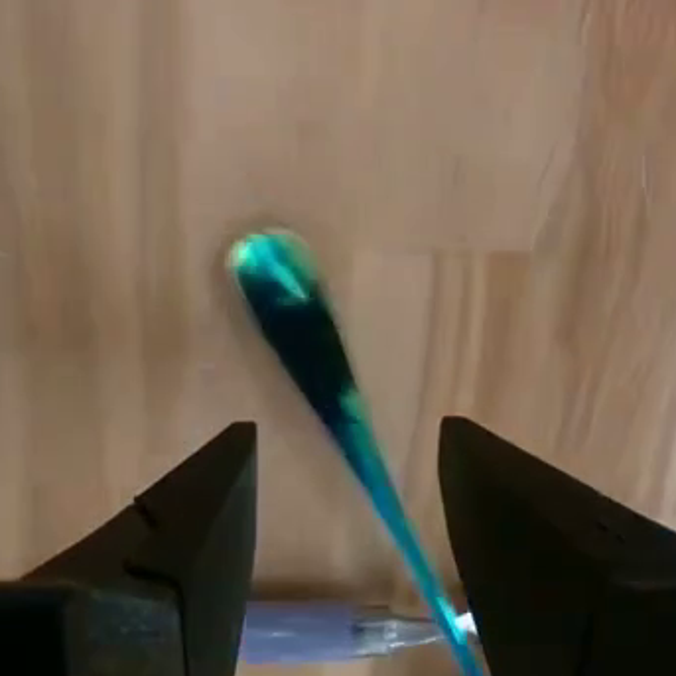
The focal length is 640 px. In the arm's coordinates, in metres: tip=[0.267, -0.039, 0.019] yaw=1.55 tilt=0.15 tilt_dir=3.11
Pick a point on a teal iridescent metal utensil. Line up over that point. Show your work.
Teal iridescent metal utensil: pixel (310, 357)
Where the gripper would land: (339, 398)
Offset right in the image ≈ -0.006 m
Offset up in the image ≈ 0.010 m
Image right, in the arm's axes = (cos(yaw), sin(yaw)) = (cos(1.55), sin(1.55)) = (0.021, 1.000)
Image up, in the arm's axes = (-sin(yaw), cos(yaw)) = (-1.000, 0.021)
Move = offset right × image right + offset up × image up = -0.006 × (0.021, 1.000) + 0.010 × (-1.000, 0.021) = (-0.010, -0.006) m
Goal = tip + move = (0.267, -0.039) + (-0.010, -0.006) = (0.257, -0.045) m
Length of the move = √((-0.010)² + (-0.006)²) = 0.012 m
Lined up before the move (within 0.02 m)? 0.012 < 0.02, so yes
